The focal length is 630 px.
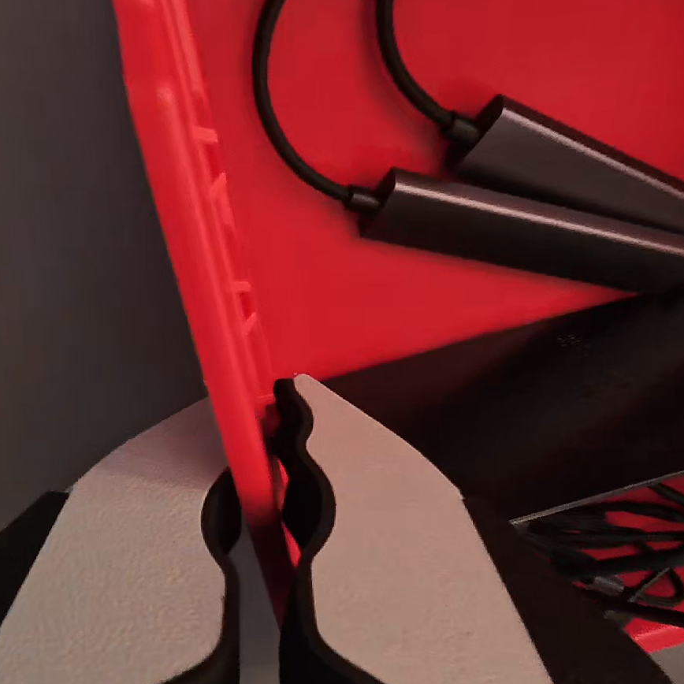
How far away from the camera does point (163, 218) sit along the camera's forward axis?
81 mm

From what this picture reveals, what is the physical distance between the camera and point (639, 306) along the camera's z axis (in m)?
0.21

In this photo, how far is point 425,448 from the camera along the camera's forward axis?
0.16 metres

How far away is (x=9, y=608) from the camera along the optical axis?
0.07m

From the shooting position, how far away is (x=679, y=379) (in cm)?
17.5

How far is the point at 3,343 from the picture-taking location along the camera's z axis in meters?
0.17
